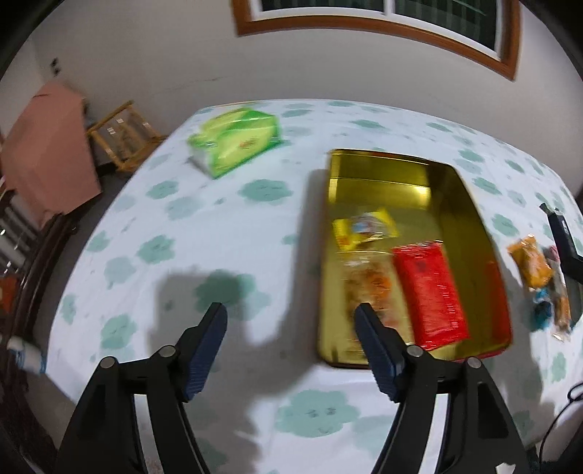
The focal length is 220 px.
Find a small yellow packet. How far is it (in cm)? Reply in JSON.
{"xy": [355, 231], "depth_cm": 21.4}
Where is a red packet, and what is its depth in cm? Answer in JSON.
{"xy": [438, 318], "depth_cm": 16.1}
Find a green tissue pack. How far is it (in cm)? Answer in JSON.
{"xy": [229, 139], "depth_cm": 29.9}
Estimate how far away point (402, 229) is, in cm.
23.5
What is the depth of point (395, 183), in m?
0.273
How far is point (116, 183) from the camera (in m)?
1.535
